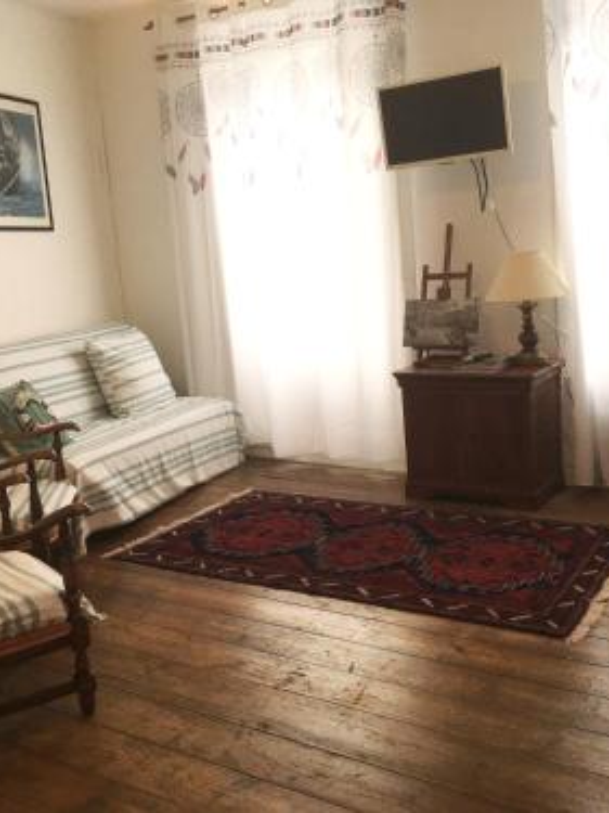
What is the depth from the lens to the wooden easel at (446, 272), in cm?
424.2
